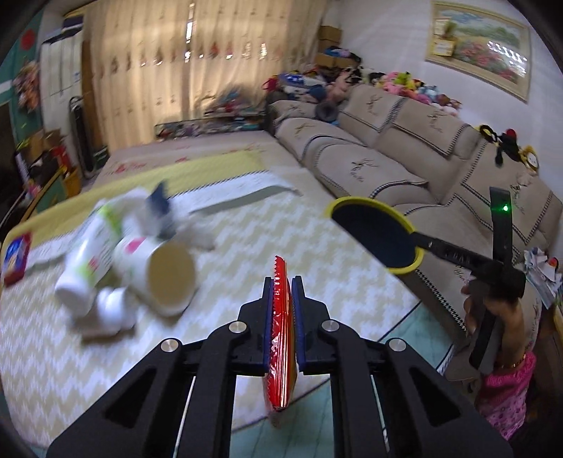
From the lens, the table at <352, 254> is about 29.5cm away.
The segment joining pixel <251, 51> and the table at <352, 254> has a length of 276.8cm.
The distance from the camera to the yellow-rimmed bin at <405, 269> is 34.7cm.
Pixel <224, 130> sits 216.5cm from the camera.
Comparing pixel <118, 226> and pixel <243, 112>, the smaller distance from the camera belongs to pixel <118, 226>.
The picture puts pixel <423, 71> at a depth of 119.3cm.
